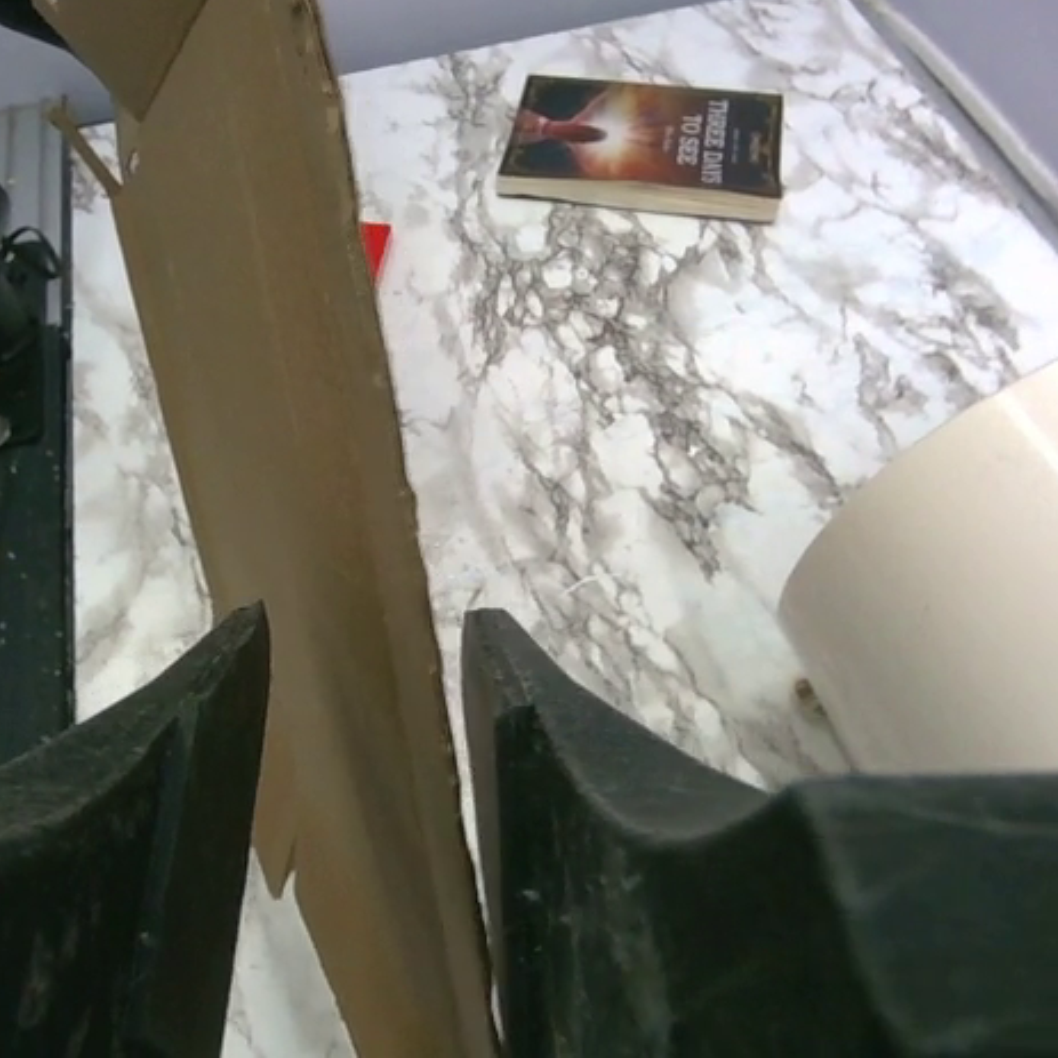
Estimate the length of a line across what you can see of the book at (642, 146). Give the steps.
Real size ≈ 20.5 cm
Opposite edges: (511, 136), (777, 158)
Size in pixels = √((777 - 511)² + (158 - 136)²) = 267 px
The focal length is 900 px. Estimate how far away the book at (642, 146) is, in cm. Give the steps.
Depth = focal length × real size / size in pixels = 900 × 20.5 / 267 = 69.1 cm
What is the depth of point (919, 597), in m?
0.31
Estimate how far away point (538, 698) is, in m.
0.10
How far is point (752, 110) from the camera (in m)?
0.71
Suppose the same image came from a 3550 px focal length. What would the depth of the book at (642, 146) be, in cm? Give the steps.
Depth = focal length × real size / size in pixels = 3550 × 20.5 / 267 = 272.6 cm
